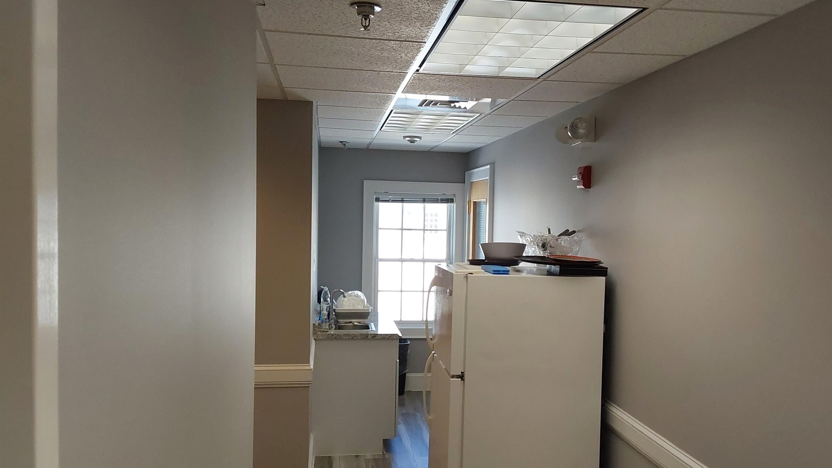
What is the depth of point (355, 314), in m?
6.145
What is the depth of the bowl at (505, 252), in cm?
395.5
